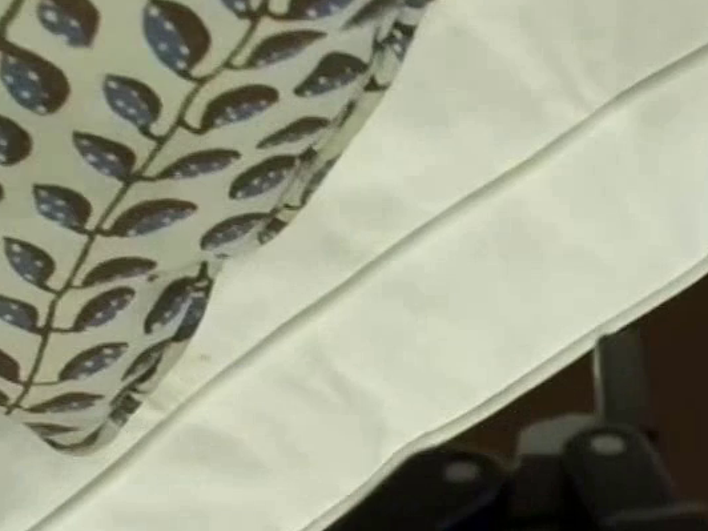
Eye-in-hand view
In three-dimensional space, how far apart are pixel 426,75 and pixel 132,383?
144 millimeters.
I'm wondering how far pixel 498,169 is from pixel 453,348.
82 millimeters.
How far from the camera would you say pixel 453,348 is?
411 millimeters.
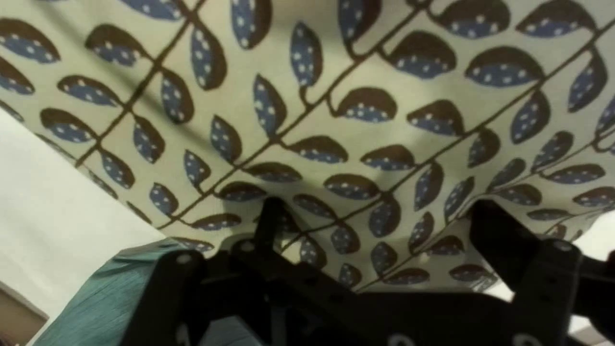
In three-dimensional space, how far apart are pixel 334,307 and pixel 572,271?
68 millimeters.
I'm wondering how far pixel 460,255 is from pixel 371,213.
52 millimeters.
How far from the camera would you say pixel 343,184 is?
127 millimeters.
